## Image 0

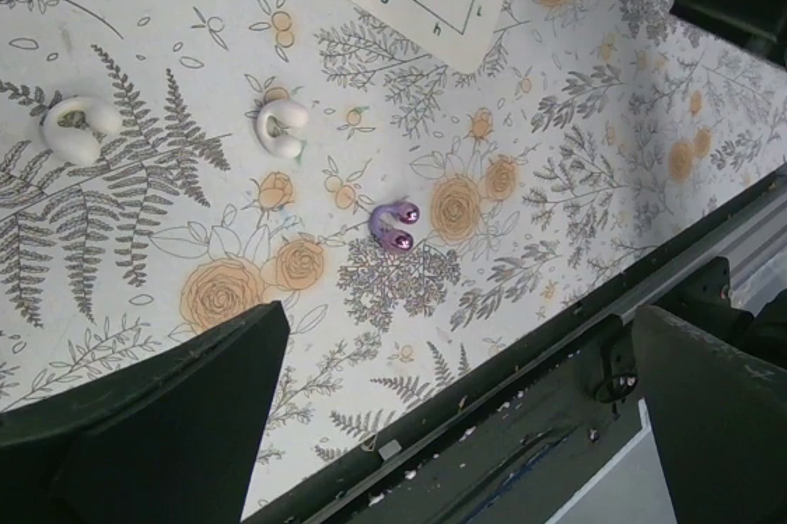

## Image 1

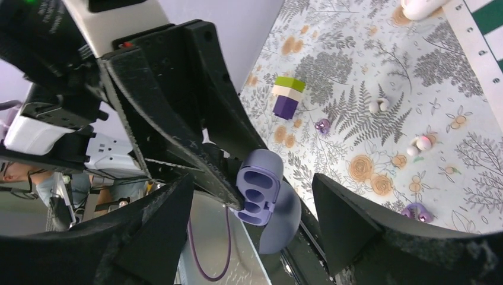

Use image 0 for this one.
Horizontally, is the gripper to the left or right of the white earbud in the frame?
Right
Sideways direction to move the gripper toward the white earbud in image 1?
Right
